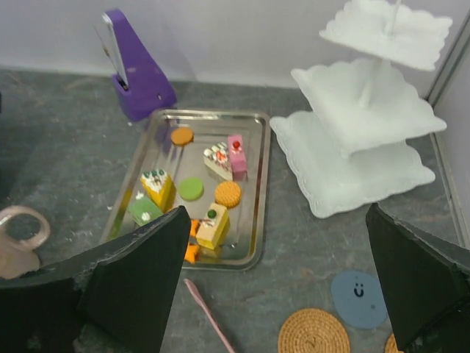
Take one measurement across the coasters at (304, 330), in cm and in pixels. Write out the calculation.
True size ≈ 9.2 cm
Edges: (280, 330), (345, 330)
Size in the image = 345 - 280 = 65 px
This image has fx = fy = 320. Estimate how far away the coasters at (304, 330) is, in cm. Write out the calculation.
Distance = focal length · true size / size in the image = 320 · 9.2 / 65 = 45.3 cm
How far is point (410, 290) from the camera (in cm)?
10.1
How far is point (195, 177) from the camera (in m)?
0.59
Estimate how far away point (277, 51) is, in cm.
70.2
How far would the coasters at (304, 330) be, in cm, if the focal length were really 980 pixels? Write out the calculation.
Distance = focal length · true size / size in the image = 980 · 9.2 / 65 = 138.7 cm
